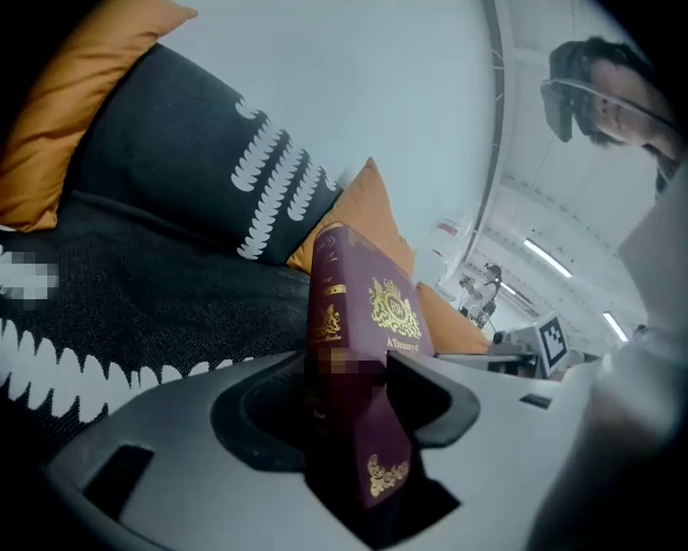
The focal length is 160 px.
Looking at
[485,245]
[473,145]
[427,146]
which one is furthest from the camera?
[485,245]

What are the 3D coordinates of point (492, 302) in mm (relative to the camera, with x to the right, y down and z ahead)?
(1949, 350, 1689)

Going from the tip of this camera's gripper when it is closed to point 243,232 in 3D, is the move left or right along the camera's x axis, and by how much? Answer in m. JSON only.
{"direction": "left", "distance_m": 0.204}

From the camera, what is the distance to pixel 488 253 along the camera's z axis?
386.4cm

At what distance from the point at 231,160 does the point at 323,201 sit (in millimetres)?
238

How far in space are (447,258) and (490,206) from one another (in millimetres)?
2357

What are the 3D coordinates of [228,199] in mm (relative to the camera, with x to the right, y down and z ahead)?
(-208, -137, 237)

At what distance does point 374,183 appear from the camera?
0.44m

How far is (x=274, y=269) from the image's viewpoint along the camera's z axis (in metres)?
0.35

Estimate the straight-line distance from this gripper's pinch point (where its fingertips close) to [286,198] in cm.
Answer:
34.3

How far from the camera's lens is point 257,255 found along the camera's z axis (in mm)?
322

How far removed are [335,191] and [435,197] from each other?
1009mm

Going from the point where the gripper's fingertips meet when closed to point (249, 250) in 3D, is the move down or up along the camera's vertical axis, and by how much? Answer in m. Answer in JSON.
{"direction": "up", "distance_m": 0.107}

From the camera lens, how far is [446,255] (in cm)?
119.0

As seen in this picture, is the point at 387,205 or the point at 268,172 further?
the point at 387,205

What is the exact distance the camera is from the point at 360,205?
0.42 m

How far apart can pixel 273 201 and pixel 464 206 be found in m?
2.28

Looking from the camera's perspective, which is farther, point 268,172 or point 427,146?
point 427,146

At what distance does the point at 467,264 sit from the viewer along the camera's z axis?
17.301 feet

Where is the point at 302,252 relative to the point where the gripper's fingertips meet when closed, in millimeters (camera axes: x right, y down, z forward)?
(-111, -112, 276)

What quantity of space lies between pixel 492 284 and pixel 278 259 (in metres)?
2.51

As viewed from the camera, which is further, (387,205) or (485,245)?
(485,245)

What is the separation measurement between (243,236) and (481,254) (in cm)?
602.8

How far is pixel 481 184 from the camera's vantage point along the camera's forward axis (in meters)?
1.73

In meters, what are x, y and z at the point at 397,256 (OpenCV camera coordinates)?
(0.196, -0.074, 0.591)

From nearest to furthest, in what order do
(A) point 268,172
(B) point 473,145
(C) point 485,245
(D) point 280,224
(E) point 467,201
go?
(A) point 268,172 → (D) point 280,224 → (B) point 473,145 → (E) point 467,201 → (C) point 485,245

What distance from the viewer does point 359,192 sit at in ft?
1.36
